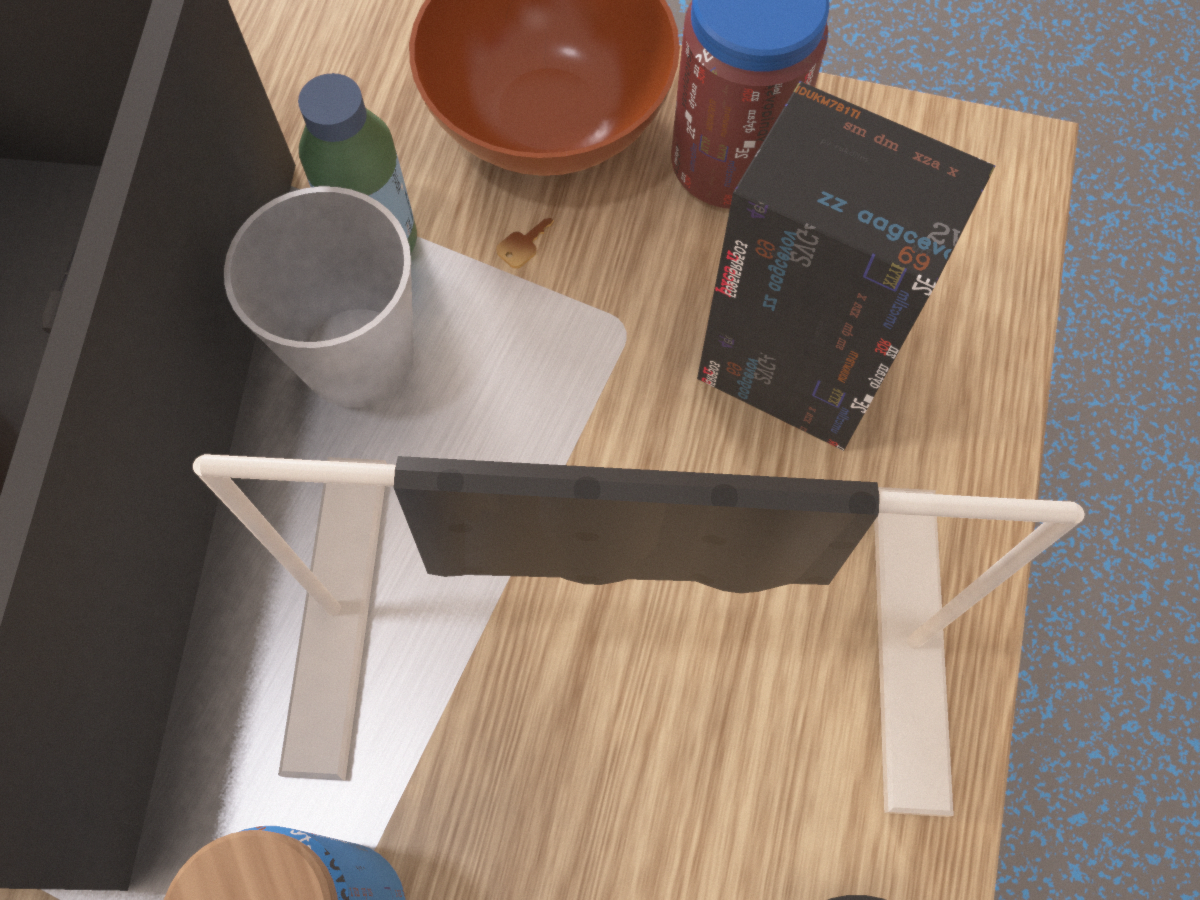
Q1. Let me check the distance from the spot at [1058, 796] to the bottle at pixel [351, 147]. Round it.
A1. 97 cm

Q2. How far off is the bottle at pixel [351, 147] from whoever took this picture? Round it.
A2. 55 cm

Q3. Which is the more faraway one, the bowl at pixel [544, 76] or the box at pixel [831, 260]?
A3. the bowl

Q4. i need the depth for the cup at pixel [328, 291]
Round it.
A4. 61 cm

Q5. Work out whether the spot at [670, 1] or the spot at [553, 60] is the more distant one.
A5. the spot at [670, 1]

